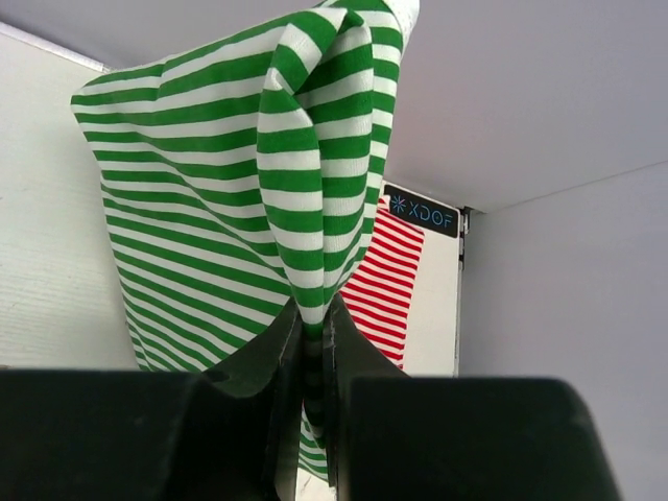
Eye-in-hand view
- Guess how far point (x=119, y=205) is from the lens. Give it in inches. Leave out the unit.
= 8.7
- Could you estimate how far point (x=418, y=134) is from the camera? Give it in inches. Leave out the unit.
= 13.9
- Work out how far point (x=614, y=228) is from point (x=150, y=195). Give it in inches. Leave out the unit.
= 15.3
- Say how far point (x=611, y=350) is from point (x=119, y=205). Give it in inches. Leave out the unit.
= 15.7
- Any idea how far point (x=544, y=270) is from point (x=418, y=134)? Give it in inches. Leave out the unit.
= 7.9
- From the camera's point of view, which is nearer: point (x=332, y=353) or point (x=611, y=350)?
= point (x=332, y=353)
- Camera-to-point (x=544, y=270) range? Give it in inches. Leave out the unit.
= 16.6
